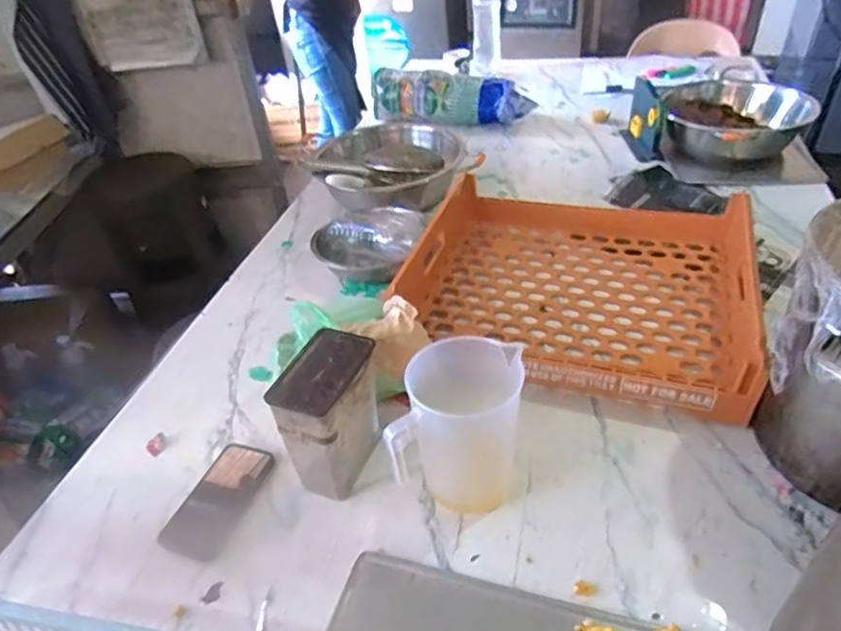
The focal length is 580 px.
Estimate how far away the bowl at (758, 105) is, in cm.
143.3
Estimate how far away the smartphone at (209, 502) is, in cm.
78.7
